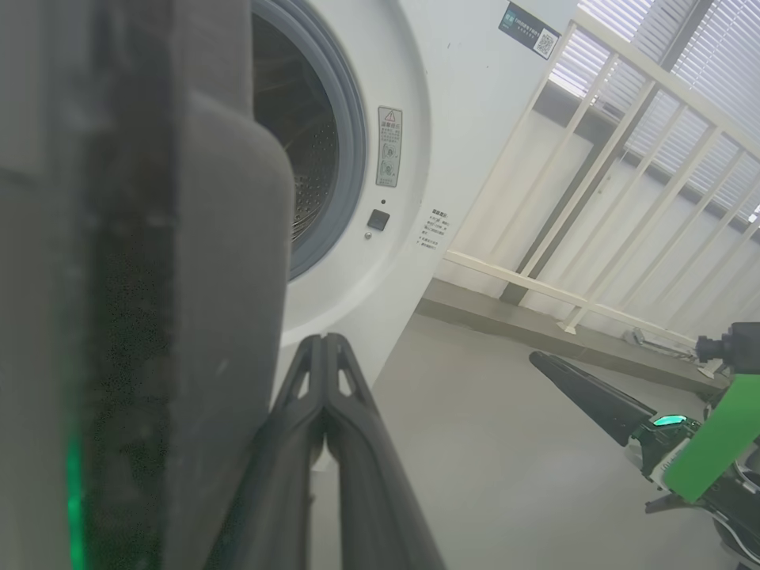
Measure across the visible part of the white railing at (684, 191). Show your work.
Physical size ≈ 74.1 cm
Edges: (610, 318), (728, 117)
Size in pixels = √((728 - 610)² + (318 - 117)²) = 233 px
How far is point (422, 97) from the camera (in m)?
0.39
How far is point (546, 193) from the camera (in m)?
1.29
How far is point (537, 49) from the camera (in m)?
0.37
